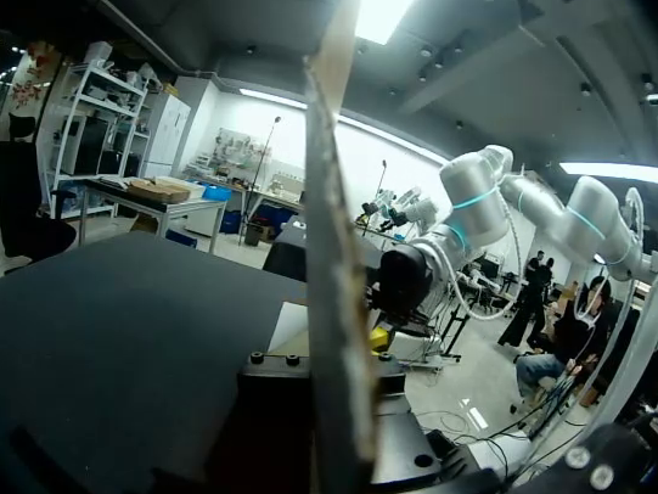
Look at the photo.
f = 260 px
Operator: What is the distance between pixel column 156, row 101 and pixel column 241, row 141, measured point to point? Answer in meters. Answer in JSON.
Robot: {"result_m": 1.93}
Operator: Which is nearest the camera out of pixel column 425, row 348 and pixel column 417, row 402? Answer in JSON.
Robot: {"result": "pixel column 417, row 402"}
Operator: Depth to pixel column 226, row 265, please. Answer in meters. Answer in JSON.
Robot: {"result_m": 0.65}
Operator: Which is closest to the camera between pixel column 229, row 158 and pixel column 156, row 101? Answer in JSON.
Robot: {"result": "pixel column 156, row 101"}
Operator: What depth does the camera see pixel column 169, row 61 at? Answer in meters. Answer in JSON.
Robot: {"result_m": 2.66}
